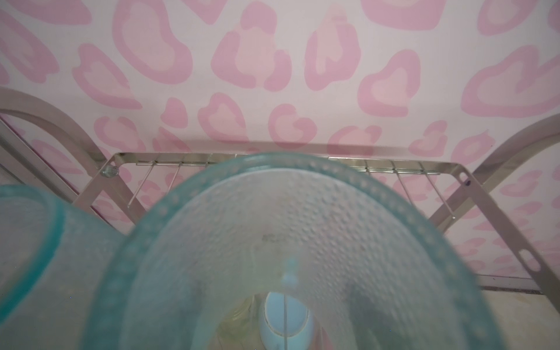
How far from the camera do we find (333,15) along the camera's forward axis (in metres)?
0.164

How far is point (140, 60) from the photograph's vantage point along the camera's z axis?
0.195m

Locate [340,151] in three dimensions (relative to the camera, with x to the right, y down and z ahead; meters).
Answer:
(0.087, -0.029, 0.252)

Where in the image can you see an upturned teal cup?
[288, 212]

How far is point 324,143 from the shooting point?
0.806ft

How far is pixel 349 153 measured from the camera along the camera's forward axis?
0.253m

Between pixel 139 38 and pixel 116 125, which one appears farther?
pixel 116 125

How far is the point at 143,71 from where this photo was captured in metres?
0.201

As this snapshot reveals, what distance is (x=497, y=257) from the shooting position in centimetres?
38.9

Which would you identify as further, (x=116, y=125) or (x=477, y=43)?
(x=116, y=125)

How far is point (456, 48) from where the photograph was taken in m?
0.173

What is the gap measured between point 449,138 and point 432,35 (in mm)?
118

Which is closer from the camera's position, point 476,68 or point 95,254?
point 95,254

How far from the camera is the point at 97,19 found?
174 millimetres

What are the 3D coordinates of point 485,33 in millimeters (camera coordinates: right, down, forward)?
(180, -111, 165)

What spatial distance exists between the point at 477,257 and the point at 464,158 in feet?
0.942

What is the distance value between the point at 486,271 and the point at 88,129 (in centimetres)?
77.2

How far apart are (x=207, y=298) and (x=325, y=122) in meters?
0.198
